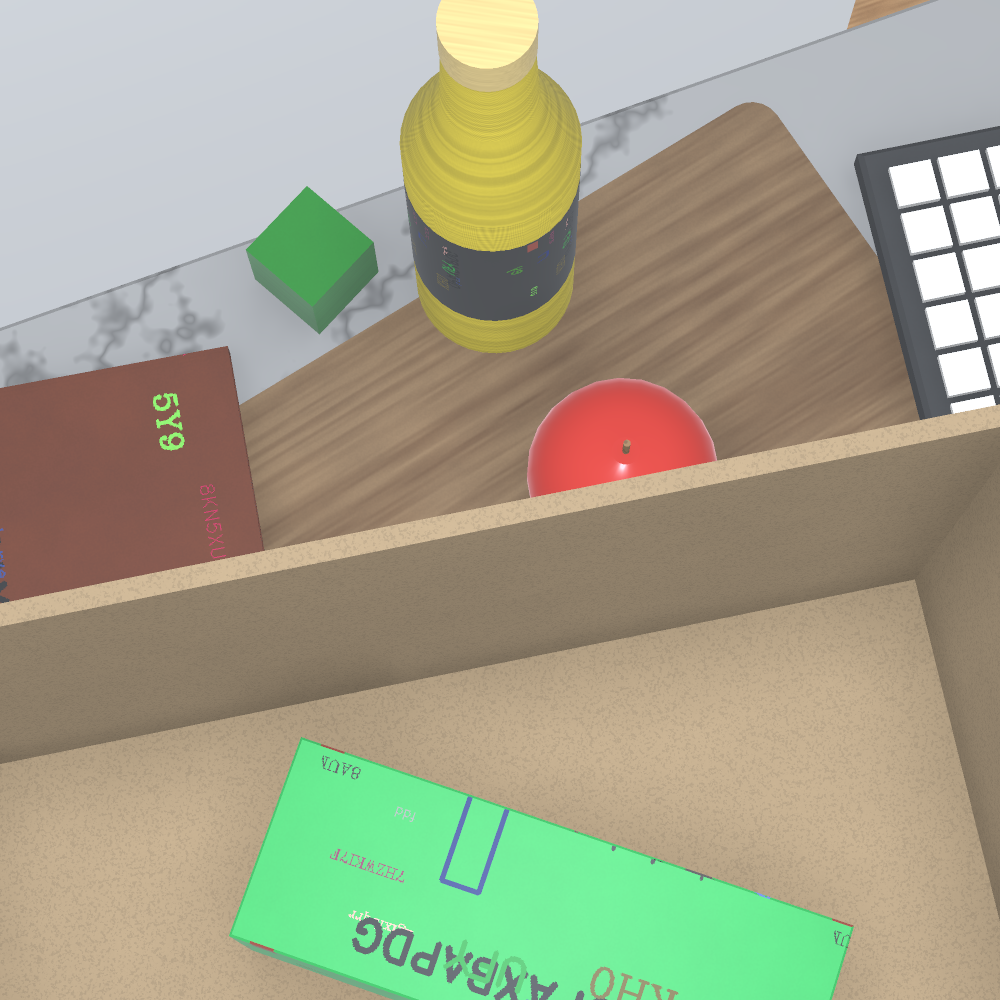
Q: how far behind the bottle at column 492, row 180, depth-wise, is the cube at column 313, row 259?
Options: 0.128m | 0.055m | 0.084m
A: 0.128m
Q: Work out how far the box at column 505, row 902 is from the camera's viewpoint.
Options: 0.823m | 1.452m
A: 0.823m
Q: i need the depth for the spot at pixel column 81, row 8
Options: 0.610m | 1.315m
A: 1.315m
